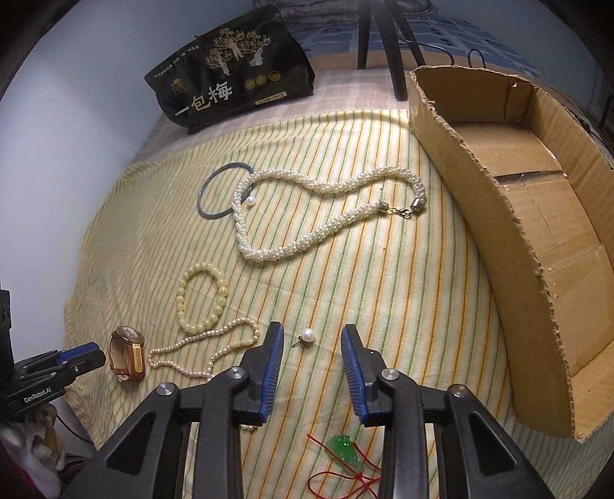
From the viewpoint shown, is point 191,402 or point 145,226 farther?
point 145,226

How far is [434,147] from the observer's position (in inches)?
5.25

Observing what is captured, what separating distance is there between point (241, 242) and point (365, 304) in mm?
106

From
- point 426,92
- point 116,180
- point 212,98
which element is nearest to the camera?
point 426,92

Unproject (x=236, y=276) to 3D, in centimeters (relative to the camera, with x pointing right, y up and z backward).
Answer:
(-5.5, -0.8, -17.6)

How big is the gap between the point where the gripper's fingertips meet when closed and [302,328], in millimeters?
17

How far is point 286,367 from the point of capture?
0.139m

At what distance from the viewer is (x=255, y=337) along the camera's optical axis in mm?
151

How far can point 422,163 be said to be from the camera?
0.541 ft

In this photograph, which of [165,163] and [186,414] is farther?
[165,163]

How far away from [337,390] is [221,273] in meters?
0.122

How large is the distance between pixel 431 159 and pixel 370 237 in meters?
0.092

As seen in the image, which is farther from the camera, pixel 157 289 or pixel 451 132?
pixel 157 289

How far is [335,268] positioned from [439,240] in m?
0.073

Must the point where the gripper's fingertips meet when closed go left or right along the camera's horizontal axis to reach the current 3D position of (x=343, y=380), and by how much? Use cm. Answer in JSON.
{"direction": "right", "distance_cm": 1.9}

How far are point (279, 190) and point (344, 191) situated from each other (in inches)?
2.27

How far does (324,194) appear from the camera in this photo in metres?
0.182

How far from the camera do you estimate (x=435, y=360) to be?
0.114m

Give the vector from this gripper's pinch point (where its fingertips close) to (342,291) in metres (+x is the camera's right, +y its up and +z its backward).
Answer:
(0.020, 0.021, -0.017)

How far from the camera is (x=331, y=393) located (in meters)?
0.125

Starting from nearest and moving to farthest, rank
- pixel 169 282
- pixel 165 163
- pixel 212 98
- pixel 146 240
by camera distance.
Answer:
pixel 169 282
pixel 146 240
pixel 212 98
pixel 165 163

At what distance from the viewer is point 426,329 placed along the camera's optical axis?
0.400ft

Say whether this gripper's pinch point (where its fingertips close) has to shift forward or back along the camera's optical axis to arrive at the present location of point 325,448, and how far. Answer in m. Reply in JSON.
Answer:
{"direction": "back", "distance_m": 0.018}

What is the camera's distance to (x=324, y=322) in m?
0.143

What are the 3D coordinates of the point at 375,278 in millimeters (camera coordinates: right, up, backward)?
(41, -7, -143)

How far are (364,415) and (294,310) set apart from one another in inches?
3.69

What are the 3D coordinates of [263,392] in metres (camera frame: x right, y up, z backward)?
(-0.015, -0.042, -0.070)
